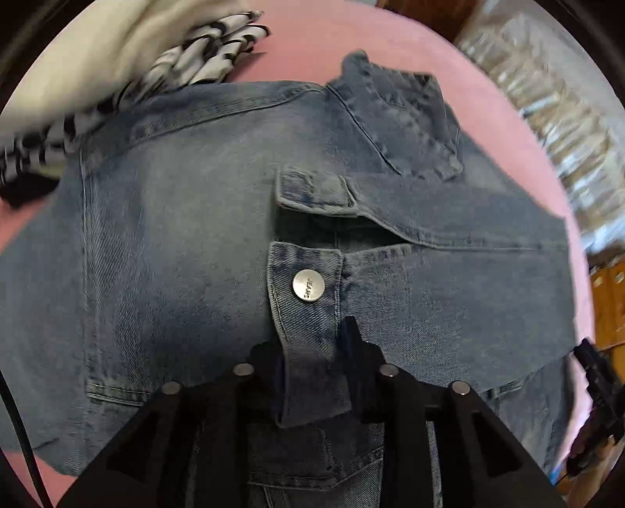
Query: Estimate how far from the lens point (x=407, y=345) is. (in cm)
Result: 12.1
Query: Next: point (x=450, y=398) or point (x=434, y=188), which is closer to the camera?
Result: point (x=450, y=398)
Query: What is the depth value of point (x=232, y=297)? (in cm)
Result: 11.3
Query: Estimate the distance between the camera and point (x=218, y=77). (in cm)
Result: 13.5
Query: Which is closer to where the photo was taken from, point (x=246, y=237) or point (x=459, y=276)?
Result: point (x=246, y=237)
Query: Tell me how far it is between point (x=218, y=77) and point (x=450, y=398). (in cm)
Result: 23.7
Query: Measure how far point (x=407, y=345) and point (x=246, y=237) are from each other. (in cm)
Result: 10.6
